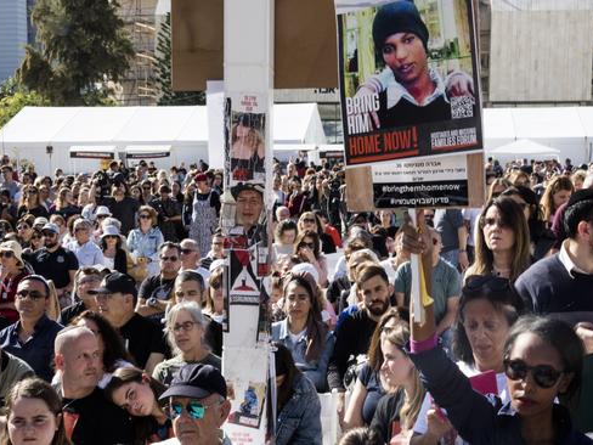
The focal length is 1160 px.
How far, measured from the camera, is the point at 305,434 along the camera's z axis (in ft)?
18.1

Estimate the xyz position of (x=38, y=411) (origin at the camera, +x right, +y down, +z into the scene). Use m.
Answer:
(-0.96, 0.70, 4.32)

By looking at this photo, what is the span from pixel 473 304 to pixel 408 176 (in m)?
0.52

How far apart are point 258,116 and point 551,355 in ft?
6.00

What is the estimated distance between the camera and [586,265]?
4520 mm

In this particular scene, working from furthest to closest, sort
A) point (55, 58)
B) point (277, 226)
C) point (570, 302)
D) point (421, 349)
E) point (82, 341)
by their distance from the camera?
point (55, 58) > point (277, 226) > point (82, 341) > point (570, 302) > point (421, 349)

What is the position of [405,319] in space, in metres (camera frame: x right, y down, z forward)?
(0.48, 0.42, 5.06)

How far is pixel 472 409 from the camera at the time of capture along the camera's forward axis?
342 centimetres

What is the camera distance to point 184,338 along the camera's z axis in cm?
610

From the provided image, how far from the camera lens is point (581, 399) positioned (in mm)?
4357

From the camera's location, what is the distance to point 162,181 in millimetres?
19859

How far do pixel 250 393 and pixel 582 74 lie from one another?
3003 inches

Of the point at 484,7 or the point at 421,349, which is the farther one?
the point at 484,7

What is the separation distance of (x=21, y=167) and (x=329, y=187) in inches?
761

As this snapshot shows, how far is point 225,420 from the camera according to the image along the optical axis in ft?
13.9

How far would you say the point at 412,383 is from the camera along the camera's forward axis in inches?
184

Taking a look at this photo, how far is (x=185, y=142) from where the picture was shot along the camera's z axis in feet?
124

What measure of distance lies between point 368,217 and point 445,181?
36.8 feet

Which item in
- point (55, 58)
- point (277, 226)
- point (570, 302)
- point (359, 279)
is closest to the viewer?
point (570, 302)

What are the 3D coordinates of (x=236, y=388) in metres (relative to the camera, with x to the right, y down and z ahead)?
(-0.25, 0.68, 4.76)

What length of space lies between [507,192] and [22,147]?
32.9 m

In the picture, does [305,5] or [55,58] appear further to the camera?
[55,58]

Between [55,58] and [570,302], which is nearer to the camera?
[570,302]
